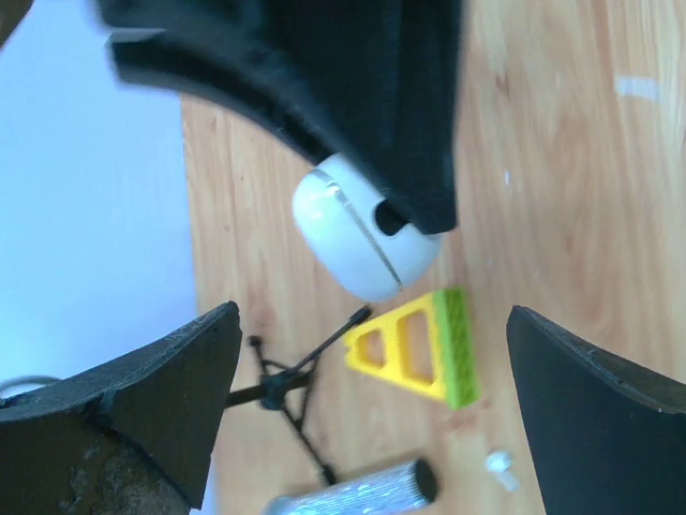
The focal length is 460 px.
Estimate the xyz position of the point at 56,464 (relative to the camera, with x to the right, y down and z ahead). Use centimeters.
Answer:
(-3.9, 2.8, 6.6)

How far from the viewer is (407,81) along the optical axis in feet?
0.457

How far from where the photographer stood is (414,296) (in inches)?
16.53

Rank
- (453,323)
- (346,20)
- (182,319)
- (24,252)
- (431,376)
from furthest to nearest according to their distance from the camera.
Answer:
1. (182,319)
2. (24,252)
3. (431,376)
4. (453,323)
5. (346,20)

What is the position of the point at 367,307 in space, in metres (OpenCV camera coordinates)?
(0.024, 0.049, 0.453)

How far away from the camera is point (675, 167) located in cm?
27.7

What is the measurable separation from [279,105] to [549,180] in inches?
9.55

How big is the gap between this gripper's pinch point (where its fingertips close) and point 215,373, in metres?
0.051

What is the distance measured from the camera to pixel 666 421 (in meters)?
0.065

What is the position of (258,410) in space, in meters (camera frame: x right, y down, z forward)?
(-0.104, 0.192, 0.588)

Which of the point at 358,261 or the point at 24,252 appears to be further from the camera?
the point at 24,252

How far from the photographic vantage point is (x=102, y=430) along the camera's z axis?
7.6 centimetres

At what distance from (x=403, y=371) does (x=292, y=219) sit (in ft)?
0.721

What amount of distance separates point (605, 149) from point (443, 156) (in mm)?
220

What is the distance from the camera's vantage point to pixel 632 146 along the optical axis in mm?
294

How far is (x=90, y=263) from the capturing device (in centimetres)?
60.5

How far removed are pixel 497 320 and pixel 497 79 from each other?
0.191 meters

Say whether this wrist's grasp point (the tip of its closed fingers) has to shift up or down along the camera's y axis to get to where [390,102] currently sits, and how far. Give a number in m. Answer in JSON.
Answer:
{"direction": "up", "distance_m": 0.065}

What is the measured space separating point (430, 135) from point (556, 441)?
0.094 metres

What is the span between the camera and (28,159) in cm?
57.7

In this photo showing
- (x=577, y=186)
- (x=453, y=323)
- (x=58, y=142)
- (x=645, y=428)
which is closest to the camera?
(x=645, y=428)

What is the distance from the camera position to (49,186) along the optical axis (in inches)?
23.12

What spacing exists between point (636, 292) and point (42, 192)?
0.632 meters

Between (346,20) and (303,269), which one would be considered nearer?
(346,20)

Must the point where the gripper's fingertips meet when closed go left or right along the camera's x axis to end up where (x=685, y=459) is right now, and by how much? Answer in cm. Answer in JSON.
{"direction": "right", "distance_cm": 3.8}

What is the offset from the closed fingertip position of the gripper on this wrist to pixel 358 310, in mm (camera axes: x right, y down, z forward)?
(6, 33, 305)
